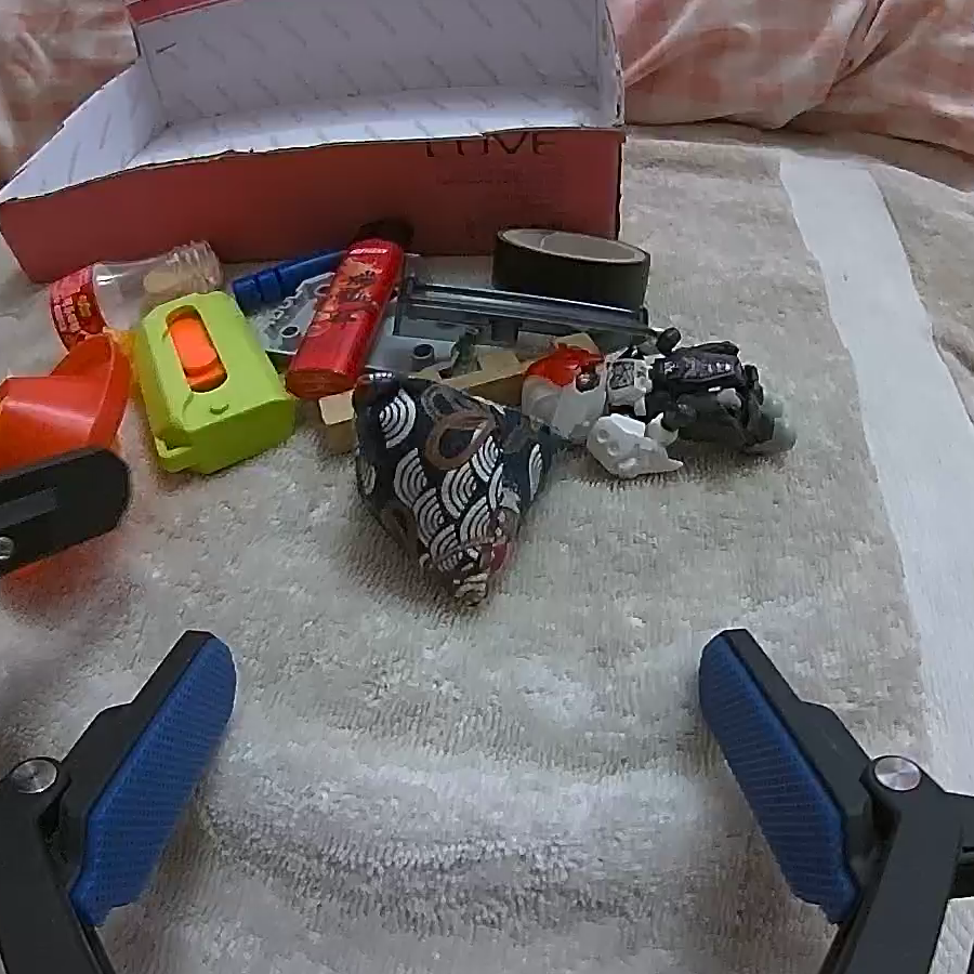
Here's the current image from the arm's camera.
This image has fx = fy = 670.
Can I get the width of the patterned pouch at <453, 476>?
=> That'd be about 37 mm.
